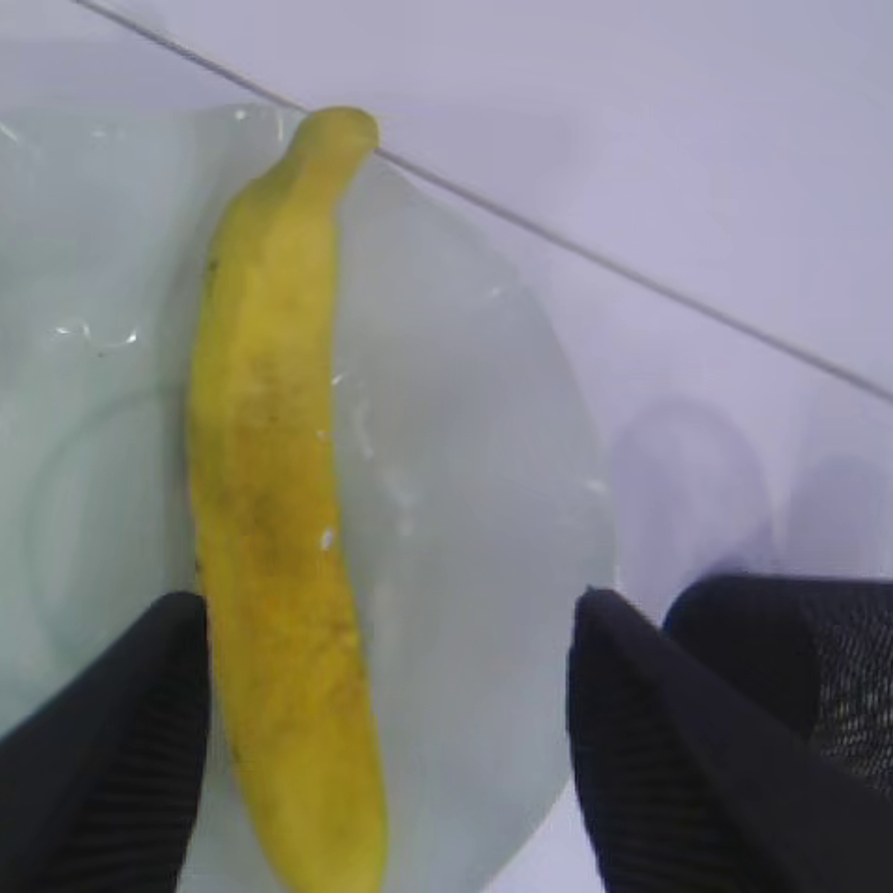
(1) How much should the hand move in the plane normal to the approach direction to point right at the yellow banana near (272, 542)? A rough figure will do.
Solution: The alignment correction needed for the yellow banana near (272, 542) in gripper coordinates is 3 cm to the left and 5 cm down.
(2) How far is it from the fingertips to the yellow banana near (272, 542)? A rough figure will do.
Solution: The distance separating the yellow banana near (272, 542) from the fingertips is 13 cm.
